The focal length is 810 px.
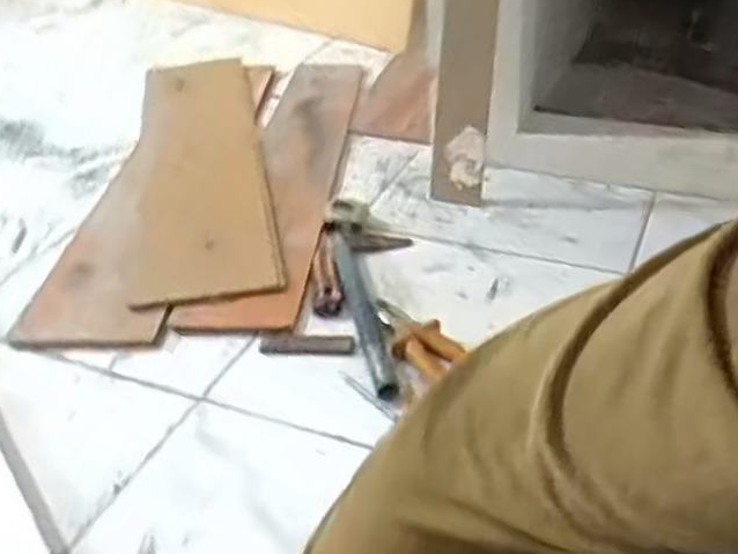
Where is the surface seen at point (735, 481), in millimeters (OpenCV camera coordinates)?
(98, 55, 214)

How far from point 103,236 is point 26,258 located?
136mm

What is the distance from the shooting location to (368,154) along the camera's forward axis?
1.428m

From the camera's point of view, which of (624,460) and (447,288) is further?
(447,288)

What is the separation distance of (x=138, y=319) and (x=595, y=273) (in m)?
0.609

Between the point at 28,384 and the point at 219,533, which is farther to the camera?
the point at 28,384

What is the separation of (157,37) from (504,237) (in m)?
1.217

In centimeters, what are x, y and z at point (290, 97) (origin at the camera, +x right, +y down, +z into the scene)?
(-15.7, -36.0, 162.8)

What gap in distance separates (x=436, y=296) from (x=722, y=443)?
841 mm

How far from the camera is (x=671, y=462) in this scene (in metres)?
0.229

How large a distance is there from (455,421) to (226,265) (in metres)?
0.855

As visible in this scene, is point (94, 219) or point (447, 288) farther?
point (94, 219)

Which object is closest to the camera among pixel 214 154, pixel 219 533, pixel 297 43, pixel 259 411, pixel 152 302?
pixel 219 533

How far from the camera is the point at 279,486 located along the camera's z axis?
2.633ft

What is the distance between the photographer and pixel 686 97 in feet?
4.996

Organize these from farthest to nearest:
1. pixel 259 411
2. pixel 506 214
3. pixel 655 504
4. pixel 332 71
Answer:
pixel 332 71, pixel 506 214, pixel 259 411, pixel 655 504

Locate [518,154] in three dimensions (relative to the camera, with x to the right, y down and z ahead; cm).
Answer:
(24.6, -20.1, 132.6)

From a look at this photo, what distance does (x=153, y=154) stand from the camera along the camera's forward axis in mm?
1413

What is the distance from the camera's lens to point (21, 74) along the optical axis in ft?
6.470

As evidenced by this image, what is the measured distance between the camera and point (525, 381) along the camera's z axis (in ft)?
0.927

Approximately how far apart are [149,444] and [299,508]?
0.642 ft

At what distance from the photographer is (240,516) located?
2.539 ft

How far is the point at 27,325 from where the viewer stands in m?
1.006
